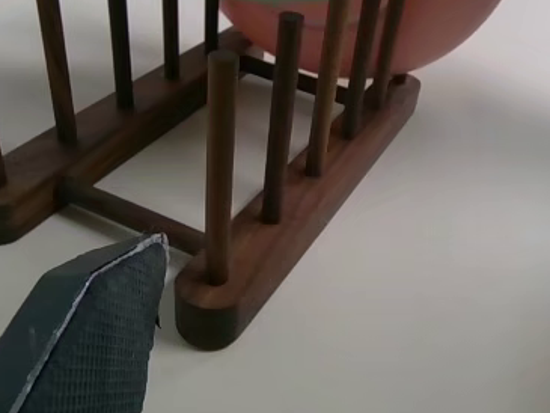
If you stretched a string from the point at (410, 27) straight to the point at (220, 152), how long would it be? 15.7 cm
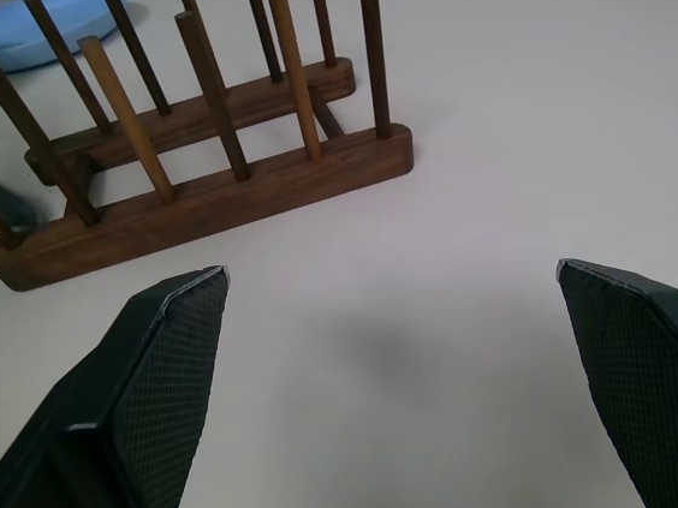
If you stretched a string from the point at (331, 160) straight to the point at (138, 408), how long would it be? 19.4 cm
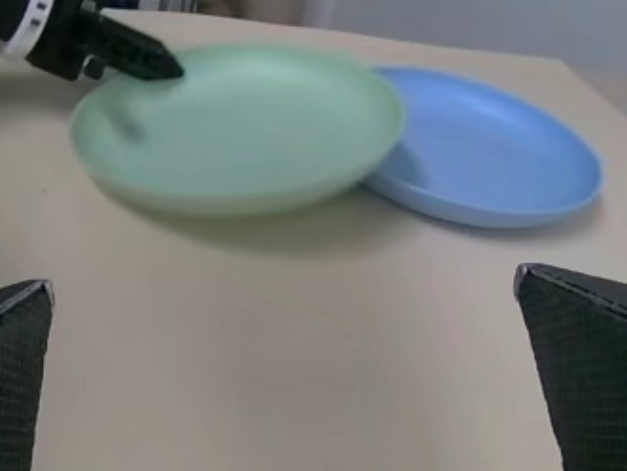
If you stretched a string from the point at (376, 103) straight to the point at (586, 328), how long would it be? 39.6 cm
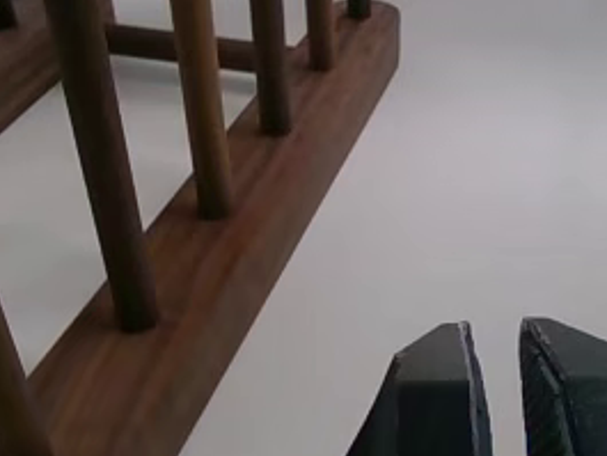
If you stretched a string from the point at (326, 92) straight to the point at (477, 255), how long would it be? 6.7 cm
